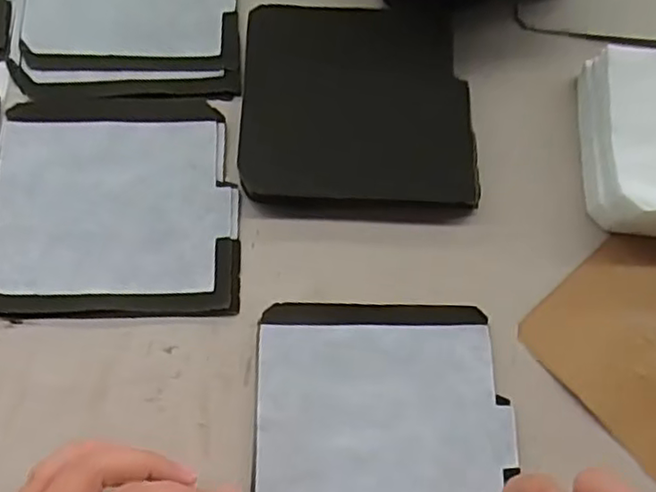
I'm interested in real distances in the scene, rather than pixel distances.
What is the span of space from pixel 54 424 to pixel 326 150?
214 mm

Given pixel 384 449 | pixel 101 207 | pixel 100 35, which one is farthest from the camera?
pixel 100 35

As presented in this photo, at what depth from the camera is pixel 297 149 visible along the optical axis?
0.384 metres

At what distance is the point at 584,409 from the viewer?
13.70 inches

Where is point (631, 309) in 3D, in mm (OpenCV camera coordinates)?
(171, 36, 365)

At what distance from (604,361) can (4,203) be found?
0.351 metres

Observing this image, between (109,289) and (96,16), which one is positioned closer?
(109,289)

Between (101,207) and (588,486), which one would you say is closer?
(588,486)

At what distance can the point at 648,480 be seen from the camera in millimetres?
339

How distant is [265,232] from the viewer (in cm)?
37.8

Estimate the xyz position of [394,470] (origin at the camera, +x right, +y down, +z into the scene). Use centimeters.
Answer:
(3.4, 11.6, 33.2)

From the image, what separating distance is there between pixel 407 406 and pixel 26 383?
20.4 centimetres

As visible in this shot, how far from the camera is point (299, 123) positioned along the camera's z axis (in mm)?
388

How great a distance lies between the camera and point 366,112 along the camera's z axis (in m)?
0.398

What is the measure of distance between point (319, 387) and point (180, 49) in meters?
0.231

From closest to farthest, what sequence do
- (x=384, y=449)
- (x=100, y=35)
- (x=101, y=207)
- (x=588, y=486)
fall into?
1. (x=588, y=486)
2. (x=384, y=449)
3. (x=101, y=207)
4. (x=100, y=35)

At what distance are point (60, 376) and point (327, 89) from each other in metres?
0.226

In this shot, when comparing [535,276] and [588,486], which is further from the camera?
[535,276]

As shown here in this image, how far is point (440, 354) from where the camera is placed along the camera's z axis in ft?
1.151

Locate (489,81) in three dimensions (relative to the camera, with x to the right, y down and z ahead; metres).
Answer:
(0.102, -0.103, 0.412)

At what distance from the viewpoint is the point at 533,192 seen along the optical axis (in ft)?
1.286

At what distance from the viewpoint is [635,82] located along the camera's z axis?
37.8cm

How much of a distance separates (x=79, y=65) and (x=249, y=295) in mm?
187
